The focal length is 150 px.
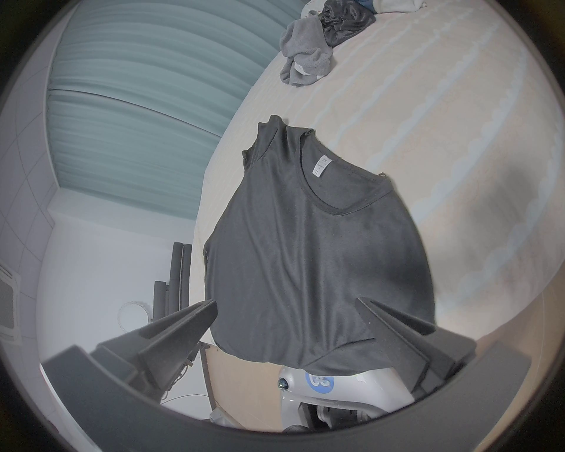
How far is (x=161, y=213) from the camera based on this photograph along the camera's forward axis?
213.9 cm

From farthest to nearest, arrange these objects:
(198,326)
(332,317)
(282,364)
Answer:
(282,364) → (332,317) → (198,326)

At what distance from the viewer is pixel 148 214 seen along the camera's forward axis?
77.08 inches

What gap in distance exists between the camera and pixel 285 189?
0.871 feet

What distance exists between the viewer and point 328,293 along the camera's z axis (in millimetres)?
165

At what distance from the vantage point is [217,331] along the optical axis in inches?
15.77

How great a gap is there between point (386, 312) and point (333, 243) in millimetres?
115

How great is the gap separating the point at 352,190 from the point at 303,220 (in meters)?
0.081

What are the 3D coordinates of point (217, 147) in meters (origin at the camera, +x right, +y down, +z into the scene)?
(-0.594, -0.726, 1.257)

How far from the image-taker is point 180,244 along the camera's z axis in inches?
84.21

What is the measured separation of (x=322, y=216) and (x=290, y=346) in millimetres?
197

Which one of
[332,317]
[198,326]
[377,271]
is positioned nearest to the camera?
[198,326]

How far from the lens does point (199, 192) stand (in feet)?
6.653

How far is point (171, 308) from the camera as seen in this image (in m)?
1.626

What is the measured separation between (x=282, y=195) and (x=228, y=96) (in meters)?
1.470

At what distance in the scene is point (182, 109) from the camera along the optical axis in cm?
106.8

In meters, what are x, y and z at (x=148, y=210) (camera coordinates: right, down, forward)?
(-2.192, -0.242, 1.997)

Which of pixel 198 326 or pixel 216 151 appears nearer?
pixel 198 326

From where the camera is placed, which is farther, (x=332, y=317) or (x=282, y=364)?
(x=282, y=364)

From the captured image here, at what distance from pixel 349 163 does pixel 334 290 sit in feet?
0.511

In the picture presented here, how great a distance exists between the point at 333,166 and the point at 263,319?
278 mm

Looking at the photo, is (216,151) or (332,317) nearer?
(332,317)

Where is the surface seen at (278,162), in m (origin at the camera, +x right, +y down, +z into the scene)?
(-0.006, -0.128, 0.298)
